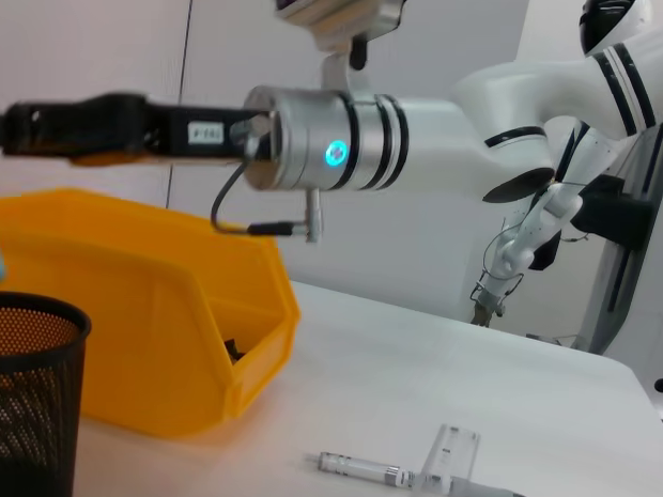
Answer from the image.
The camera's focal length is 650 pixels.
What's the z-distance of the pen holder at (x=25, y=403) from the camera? Approx. 11.1 inches
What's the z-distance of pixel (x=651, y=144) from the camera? Approx. 73.8 inches
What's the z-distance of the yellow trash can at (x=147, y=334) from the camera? Approx. 15.4 inches
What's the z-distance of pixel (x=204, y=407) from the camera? Approx. 15.5 inches
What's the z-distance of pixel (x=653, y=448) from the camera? Approx. 21.1 inches
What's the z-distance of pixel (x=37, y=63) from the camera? Approx. 22.5 inches
